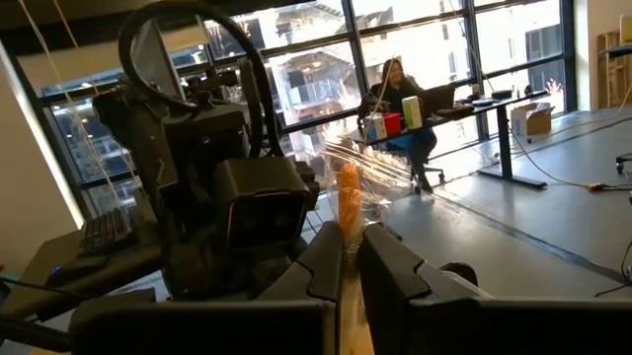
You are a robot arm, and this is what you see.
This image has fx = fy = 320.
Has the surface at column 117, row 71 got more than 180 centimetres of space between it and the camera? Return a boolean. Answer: True
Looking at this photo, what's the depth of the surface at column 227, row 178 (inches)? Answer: It's 6.9 inches away.
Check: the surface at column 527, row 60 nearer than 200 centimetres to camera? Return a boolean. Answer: False
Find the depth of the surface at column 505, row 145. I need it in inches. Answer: Estimated at 115.1 inches.
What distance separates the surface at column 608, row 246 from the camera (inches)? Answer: Maybe 70.3 inches.
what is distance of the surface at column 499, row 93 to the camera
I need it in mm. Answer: 2767 millimetres, roughly.
